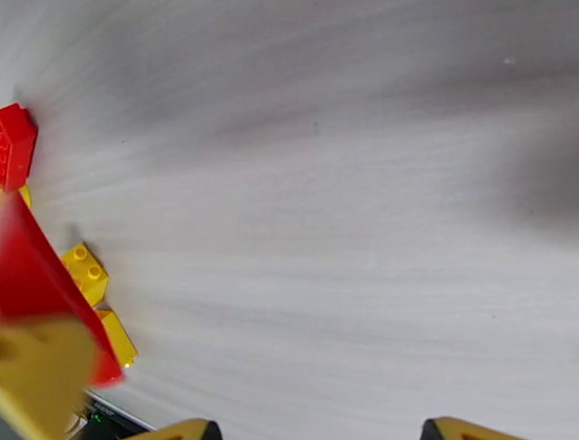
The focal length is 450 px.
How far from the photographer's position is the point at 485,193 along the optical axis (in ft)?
0.391

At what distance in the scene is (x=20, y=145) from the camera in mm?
244

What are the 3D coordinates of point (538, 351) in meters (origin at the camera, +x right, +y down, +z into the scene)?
(0.085, 0.045, 0.129)

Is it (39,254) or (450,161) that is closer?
(39,254)

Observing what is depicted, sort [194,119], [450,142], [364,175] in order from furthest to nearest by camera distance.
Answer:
[194,119] > [364,175] > [450,142]

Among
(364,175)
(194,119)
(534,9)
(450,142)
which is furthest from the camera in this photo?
(194,119)

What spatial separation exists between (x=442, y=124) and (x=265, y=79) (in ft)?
0.198

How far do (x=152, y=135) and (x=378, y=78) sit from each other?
10.8cm

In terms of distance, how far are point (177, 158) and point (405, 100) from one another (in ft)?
0.338

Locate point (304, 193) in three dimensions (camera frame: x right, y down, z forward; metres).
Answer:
(0.005, -0.009, 0.155)

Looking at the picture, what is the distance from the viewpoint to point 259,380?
225 mm

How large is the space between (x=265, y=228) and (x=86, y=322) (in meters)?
0.082

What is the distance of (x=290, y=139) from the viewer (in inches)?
5.86

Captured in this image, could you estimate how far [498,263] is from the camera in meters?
0.125

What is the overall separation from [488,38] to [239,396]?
8.89 inches

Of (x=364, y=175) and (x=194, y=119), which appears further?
(x=194, y=119)

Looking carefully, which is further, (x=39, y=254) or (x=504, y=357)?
(x=504, y=357)

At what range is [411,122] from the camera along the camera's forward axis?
0.403 ft

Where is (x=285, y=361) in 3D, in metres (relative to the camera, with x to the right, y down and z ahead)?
(-0.003, 0.068, 0.205)

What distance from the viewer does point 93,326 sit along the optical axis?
4.51 inches

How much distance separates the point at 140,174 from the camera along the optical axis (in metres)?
0.205

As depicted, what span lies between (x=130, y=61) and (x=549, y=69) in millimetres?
162

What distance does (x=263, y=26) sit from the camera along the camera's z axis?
0.135 metres
